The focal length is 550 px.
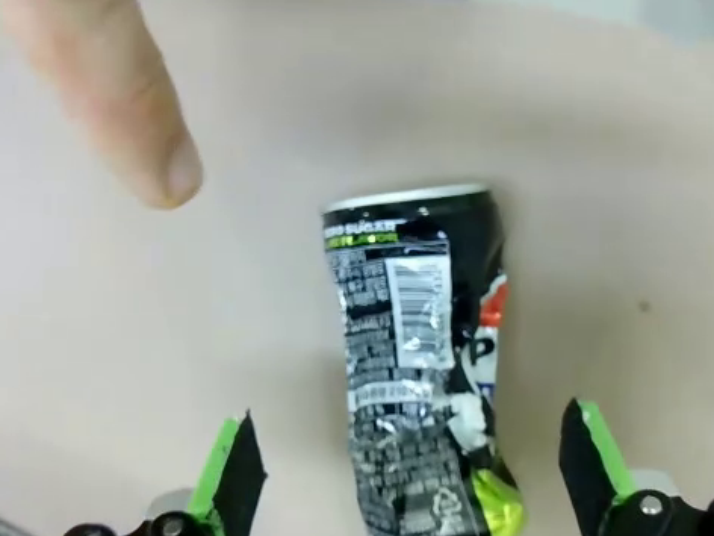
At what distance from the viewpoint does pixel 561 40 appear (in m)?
0.167

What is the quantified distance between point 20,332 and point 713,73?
0.305 metres

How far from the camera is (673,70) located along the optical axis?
15.9cm

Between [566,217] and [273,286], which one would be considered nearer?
[566,217]

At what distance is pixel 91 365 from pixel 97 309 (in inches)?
1.00

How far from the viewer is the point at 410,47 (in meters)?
0.178

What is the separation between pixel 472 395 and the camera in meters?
0.146

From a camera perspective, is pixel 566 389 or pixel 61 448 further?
pixel 61 448

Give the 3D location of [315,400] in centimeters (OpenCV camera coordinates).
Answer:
(-1.5, 4.7, 19.5)

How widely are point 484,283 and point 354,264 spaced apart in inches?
1.35

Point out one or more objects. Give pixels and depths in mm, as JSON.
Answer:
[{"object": "can", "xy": [419, 388], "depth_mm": 143}]

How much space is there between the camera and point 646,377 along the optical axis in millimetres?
169

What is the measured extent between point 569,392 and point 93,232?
19.3 cm

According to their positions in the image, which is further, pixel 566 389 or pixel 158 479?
pixel 158 479

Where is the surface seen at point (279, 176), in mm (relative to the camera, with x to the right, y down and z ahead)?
(-27, -32, 192)

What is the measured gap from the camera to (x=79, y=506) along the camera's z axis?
22.7cm

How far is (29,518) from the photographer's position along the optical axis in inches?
9.38

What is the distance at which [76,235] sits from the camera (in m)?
0.213
